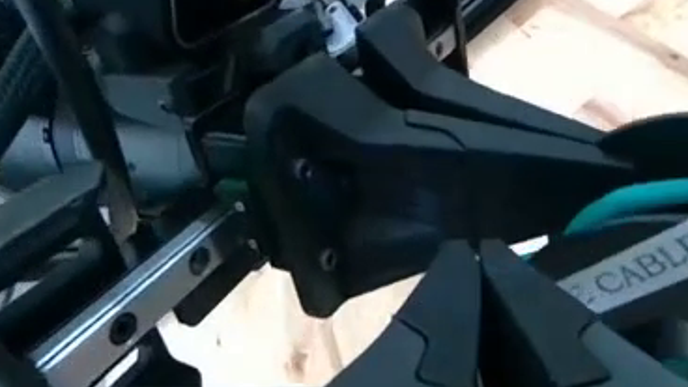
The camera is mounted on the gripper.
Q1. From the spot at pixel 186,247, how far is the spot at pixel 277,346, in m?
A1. 0.300

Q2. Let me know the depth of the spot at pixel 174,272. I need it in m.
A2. 0.121

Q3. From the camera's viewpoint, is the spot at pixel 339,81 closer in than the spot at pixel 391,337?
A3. nope

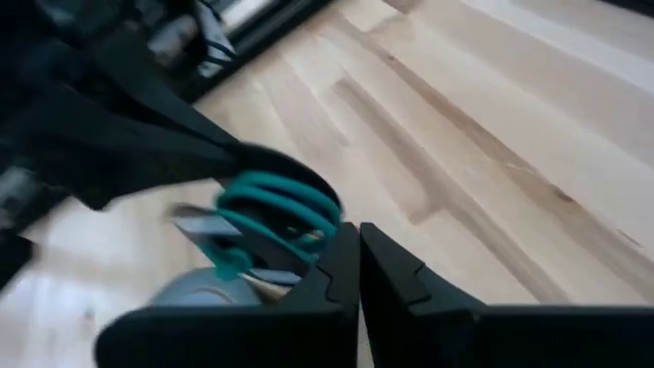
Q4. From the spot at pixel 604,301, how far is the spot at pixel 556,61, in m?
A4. 0.178

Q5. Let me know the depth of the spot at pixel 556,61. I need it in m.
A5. 0.253

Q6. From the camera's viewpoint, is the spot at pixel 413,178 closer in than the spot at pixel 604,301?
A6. nope

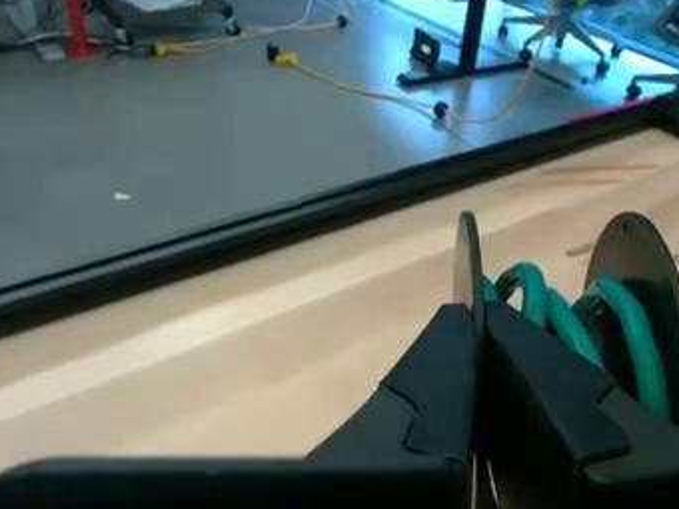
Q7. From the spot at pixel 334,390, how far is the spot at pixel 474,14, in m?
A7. 3.101

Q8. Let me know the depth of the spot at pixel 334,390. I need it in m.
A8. 0.326

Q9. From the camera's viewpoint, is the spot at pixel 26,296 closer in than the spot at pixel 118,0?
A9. yep

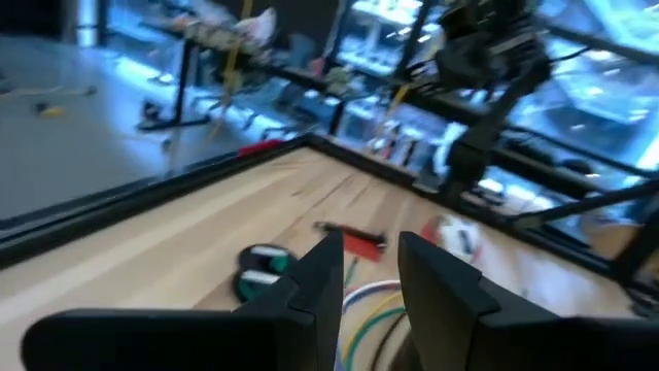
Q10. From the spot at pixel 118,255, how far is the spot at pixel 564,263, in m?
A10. 0.784

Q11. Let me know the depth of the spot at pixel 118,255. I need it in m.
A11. 0.331

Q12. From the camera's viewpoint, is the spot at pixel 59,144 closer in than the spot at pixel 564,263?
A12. nope

